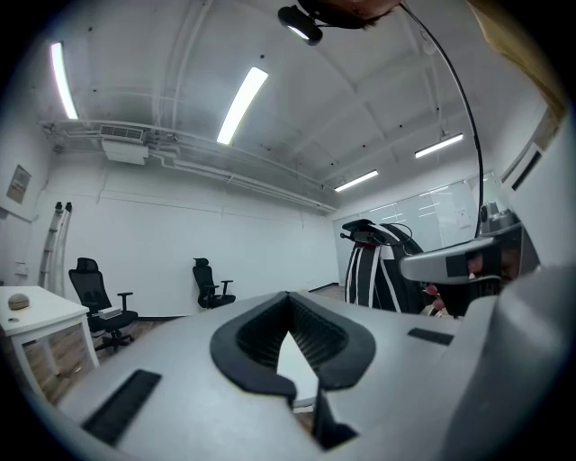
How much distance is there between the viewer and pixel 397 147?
2.743 metres

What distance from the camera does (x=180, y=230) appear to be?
6.912 ft

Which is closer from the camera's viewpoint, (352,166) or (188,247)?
(188,247)

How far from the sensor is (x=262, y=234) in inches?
125.48

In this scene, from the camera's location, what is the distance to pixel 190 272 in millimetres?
2063

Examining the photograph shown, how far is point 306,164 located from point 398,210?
2.980 metres

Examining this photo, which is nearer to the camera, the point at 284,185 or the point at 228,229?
the point at 228,229

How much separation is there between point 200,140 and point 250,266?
2.751 metres

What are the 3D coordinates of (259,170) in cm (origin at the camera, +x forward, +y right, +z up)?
(330.4, -70.7, 148.4)

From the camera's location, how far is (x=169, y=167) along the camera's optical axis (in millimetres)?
1841

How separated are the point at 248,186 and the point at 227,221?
89.5 cm

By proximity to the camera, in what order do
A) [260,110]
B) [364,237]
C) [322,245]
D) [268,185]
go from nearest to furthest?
[364,237] < [260,110] < [268,185] < [322,245]

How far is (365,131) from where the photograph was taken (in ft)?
8.161

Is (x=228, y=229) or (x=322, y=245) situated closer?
(x=228, y=229)

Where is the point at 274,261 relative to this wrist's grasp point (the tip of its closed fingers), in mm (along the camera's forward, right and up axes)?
(3127, -305, -758)

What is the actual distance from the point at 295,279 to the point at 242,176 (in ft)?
9.237

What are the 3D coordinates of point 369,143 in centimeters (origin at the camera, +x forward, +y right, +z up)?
(284.2, 210.8, 217.3)

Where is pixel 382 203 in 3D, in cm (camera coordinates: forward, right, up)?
(360.9, 288.1, 76.7)

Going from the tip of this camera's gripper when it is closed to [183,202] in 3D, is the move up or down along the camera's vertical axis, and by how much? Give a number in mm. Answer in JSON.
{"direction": "up", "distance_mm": 556}

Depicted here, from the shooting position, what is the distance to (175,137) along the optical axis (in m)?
1.428

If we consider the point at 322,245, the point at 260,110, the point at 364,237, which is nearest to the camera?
the point at 364,237

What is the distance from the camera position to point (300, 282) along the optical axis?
3.575 m

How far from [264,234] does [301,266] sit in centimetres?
139.7

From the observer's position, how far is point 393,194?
11.006 feet

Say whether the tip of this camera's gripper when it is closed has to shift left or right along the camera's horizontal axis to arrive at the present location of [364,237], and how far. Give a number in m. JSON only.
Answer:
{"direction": "right", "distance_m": 0.195}

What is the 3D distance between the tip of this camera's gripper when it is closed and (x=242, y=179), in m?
2.855

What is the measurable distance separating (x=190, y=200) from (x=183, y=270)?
4.387 feet
